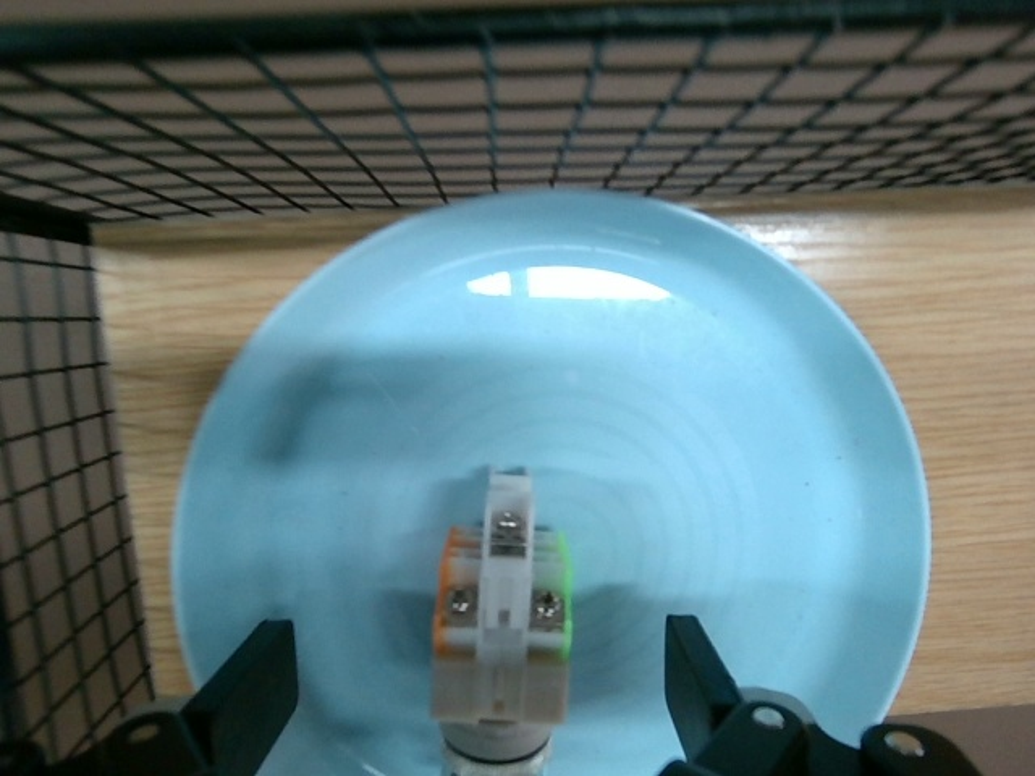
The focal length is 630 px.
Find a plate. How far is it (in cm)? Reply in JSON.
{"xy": [712, 435], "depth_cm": 16.7}
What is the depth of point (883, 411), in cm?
15.4
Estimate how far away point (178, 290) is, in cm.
15.6
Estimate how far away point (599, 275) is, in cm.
15.7
